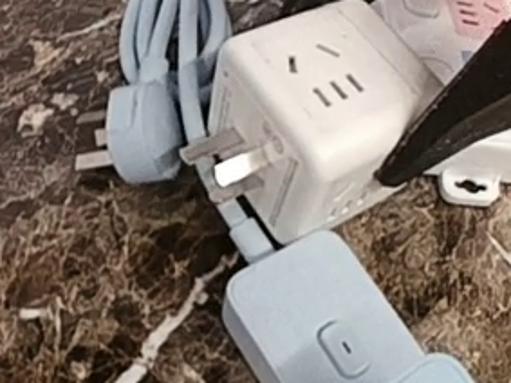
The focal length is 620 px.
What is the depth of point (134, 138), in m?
0.210
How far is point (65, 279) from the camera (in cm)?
20.9
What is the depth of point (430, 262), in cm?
22.2
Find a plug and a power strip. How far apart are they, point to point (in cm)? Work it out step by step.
Plug: pixel (141, 134), depth ≈ 21.1 cm
Power strip: pixel (333, 354), depth ≈ 17.1 cm
Offset across the image ≈ 8.7 cm
Depth offset = 21.1 - 17.1 = 4.0 cm
Straight-line distance = √(offset across the image² + depth offset²) = √(8.7² + 4.0²) = 9.6 cm
